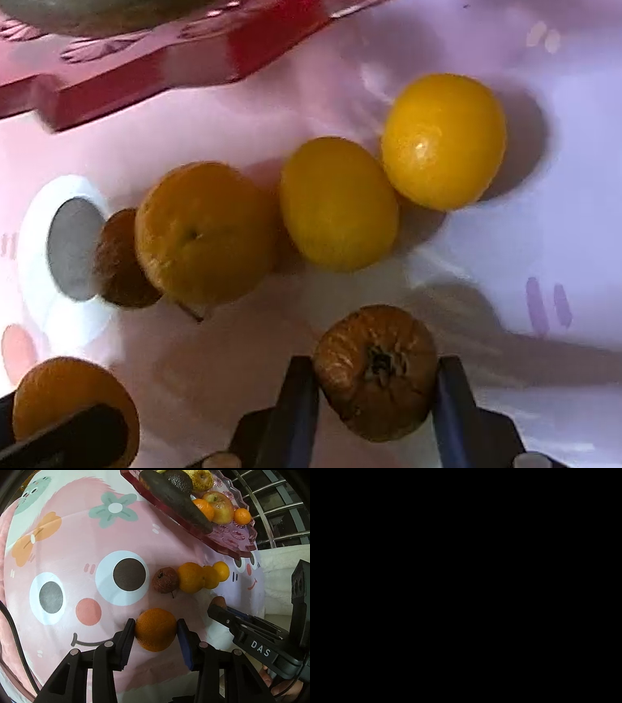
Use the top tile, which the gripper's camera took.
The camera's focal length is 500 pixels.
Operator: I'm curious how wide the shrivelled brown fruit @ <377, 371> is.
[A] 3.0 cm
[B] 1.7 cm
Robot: A
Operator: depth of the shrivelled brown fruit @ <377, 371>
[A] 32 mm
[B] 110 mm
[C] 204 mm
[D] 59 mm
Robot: B
